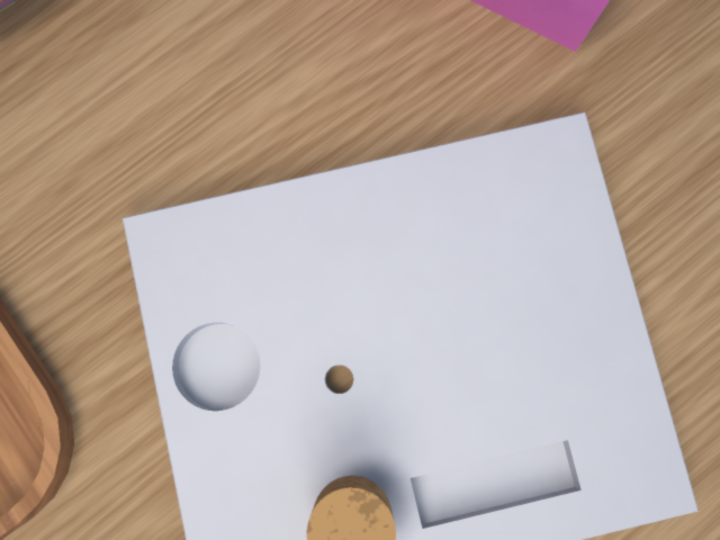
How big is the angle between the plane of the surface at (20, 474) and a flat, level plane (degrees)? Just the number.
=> 0
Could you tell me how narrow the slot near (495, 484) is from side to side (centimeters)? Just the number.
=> 2
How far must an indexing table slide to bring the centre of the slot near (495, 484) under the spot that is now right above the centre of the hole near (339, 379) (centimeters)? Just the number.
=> 6
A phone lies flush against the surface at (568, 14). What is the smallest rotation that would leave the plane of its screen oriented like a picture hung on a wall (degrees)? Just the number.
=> 0
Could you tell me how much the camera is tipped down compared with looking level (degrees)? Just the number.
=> 82
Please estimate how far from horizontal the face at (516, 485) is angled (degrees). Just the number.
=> 0
